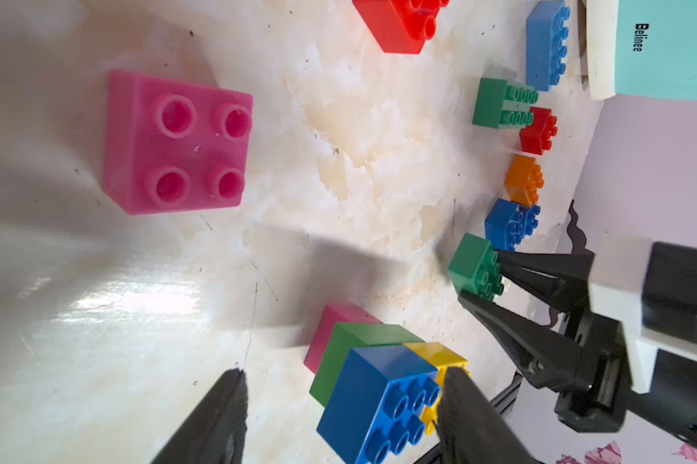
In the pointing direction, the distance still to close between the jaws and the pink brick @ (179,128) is two centimetres.
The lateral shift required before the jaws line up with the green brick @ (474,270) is nine centimetres to the right.
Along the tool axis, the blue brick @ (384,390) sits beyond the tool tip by two centimetres.
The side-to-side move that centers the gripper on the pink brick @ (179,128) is four centimetres to the left.
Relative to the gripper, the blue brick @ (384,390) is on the right.
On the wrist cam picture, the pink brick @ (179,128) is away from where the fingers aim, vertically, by six centimetres up.
